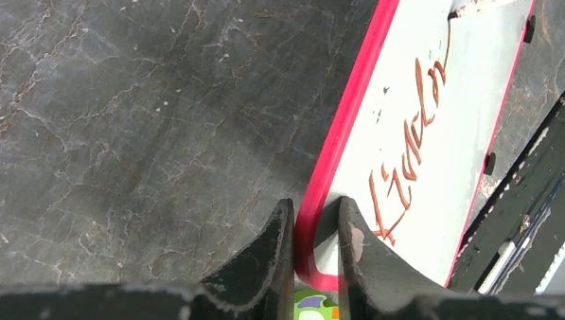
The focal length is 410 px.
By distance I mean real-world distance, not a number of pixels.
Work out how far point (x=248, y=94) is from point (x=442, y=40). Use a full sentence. A straight line from point (x=248, y=94) to point (x=442, y=40) would be 17.9 centimeters long.
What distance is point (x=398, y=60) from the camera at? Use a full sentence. Along the camera's viewing axis, point (x=398, y=60) is 15.4 centimeters out.
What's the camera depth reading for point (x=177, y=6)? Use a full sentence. From the lens, point (x=177, y=6) is about 31.8 centimeters away.
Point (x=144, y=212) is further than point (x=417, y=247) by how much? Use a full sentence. The depth gap between point (x=417, y=247) and the farther point (x=144, y=212) is 6.1 centimeters.
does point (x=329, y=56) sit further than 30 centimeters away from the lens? Yes.
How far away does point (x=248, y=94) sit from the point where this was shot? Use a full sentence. The distance between the lens and point (x=248, y=94) is 33.6 centimeters.
